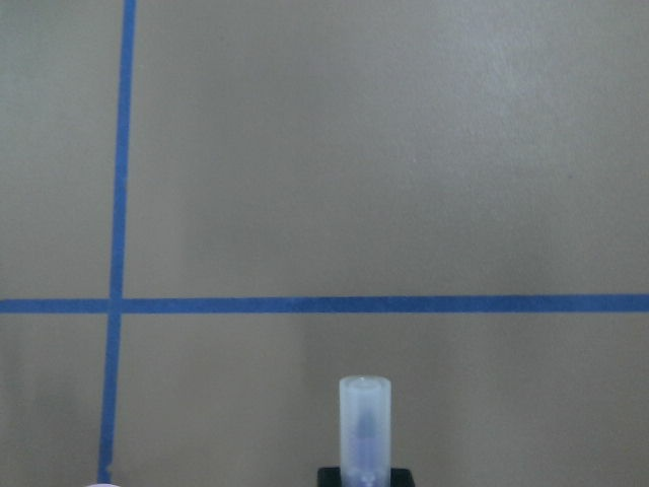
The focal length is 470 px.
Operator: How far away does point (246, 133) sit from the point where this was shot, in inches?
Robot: Depth: 13.3 in.
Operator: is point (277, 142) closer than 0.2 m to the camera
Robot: No.
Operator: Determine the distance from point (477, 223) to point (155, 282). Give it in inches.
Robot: Approximately 8.8 in.
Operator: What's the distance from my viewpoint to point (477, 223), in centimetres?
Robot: 29.6 cm or so.
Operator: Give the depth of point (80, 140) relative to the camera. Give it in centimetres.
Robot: Around 36.5 cm.
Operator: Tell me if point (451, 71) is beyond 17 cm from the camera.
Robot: Yes.
